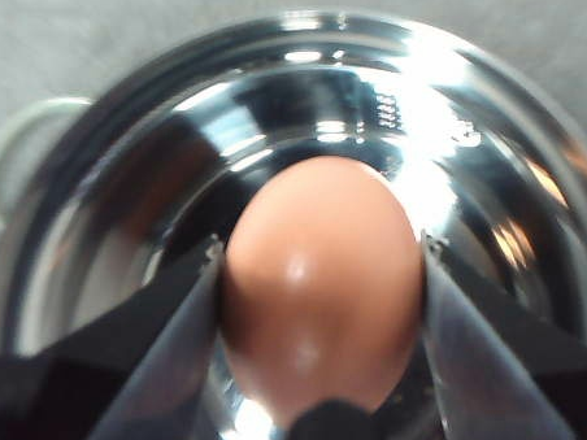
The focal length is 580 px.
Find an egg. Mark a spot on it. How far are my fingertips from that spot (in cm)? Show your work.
Where the fingertips would meet: at (328, 251), depth ≈ 13.4 cm
Egg: at (322, 282), depth ≈ 10.7 cm
Forward = object depth - fingertip depth = 10.7 - 13.4 = -2.7 cm
Right of the fingertips ≈ -0.1 cm
Down from the fingertips ≈ 0.0 cm
Distance = √(forward² + right² + down²) = √((-2.7)² + (-0.1)² + 0.0²) = 2.7 cm
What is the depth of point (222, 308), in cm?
11.8
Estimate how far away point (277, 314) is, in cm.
10.7
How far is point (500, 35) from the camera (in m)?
0.38
